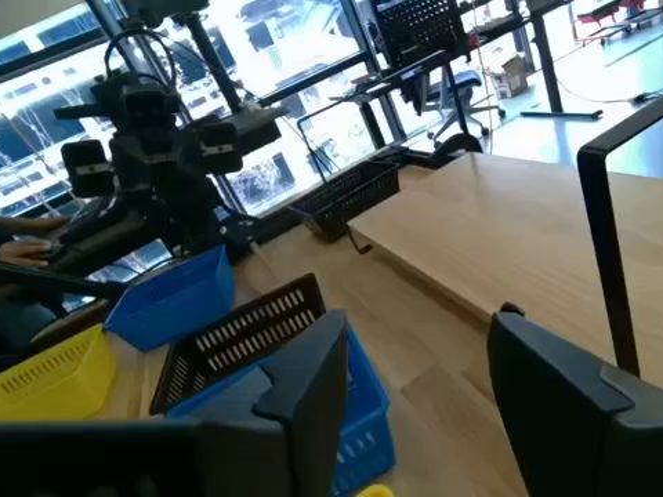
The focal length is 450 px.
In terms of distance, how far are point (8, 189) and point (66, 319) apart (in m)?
2.83

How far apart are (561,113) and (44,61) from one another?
333.0 centimetres

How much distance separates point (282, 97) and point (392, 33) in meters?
1.24

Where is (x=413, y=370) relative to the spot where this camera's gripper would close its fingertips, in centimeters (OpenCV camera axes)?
(4.3, 7.7, 23.8)

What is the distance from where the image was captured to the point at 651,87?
2.70 meters

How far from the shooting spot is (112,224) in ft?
3.69

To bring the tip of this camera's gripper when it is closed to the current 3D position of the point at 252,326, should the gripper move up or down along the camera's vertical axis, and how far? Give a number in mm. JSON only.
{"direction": "down", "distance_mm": 57}

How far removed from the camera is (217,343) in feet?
1.45

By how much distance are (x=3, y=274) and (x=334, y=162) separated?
292.8cm

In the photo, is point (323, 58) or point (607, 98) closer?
point (607, 98)

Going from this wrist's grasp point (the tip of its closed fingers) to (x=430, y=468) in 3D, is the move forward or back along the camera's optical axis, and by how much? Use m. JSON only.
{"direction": "forward", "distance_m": 0.163}

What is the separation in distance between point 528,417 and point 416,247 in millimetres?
347

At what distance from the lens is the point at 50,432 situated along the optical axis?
0.119 feet

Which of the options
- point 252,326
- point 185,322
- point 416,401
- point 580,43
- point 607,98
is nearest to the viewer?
point 416,401

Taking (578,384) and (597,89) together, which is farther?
(597,89)

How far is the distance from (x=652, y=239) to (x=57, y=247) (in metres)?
1.15

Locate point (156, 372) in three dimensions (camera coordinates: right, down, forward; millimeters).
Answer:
(-200, 143, 538)

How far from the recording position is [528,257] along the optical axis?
0.34 m

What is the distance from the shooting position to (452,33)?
7.685ft

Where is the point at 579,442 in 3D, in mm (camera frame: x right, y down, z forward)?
(37, 29, 63)

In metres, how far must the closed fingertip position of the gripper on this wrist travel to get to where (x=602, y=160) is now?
0.09

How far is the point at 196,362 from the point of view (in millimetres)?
442

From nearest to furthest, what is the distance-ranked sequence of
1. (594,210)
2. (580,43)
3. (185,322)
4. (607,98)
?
(594,210), (185,322), (607,98), (580,43)

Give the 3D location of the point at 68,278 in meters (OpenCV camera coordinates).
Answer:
(-0.399, 0.046, 0.723)

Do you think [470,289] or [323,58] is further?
[323,58]

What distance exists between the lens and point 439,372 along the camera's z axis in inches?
13.10

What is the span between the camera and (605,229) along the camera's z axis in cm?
15.2
